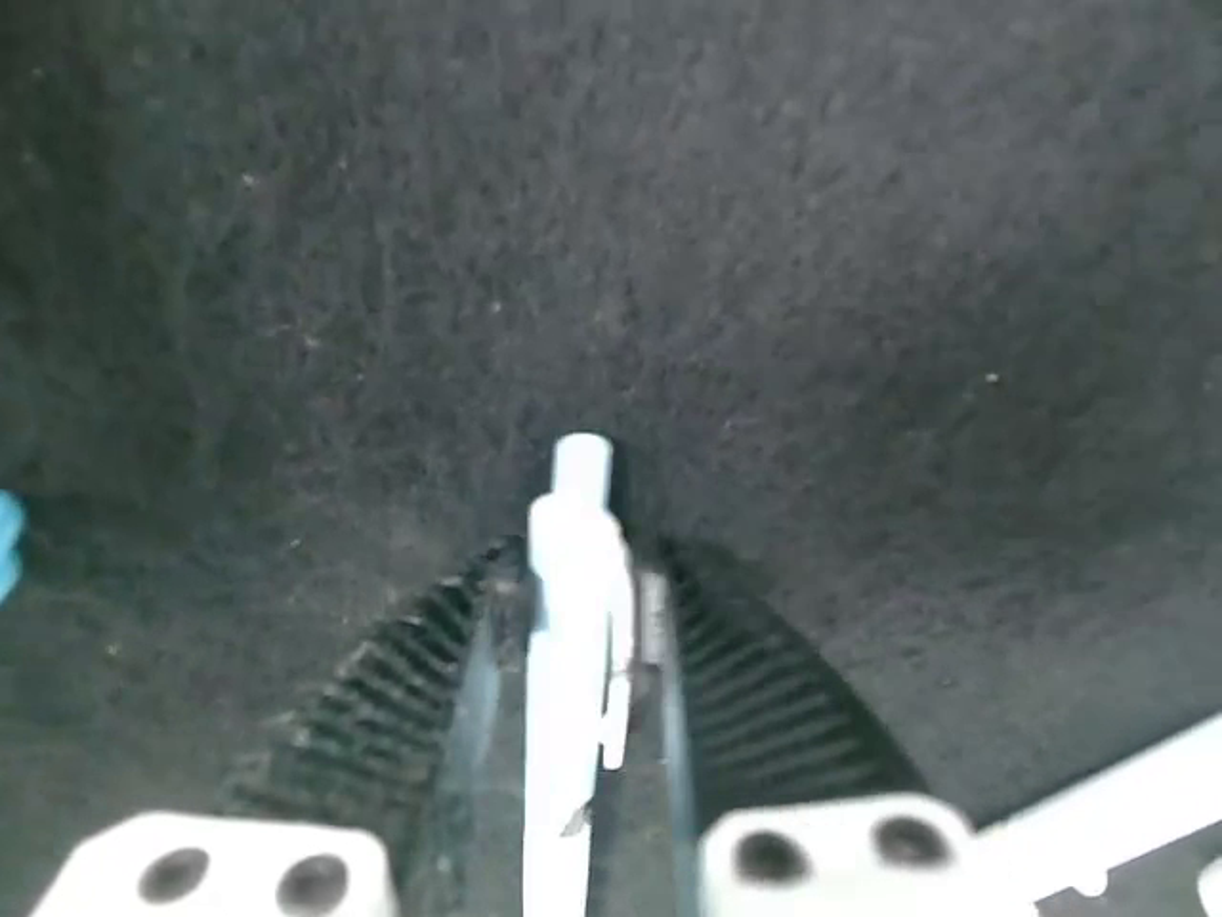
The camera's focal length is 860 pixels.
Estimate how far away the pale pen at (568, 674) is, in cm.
12.5
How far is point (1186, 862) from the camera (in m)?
0.151
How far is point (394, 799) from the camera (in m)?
0.085
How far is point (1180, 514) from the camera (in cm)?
11.7
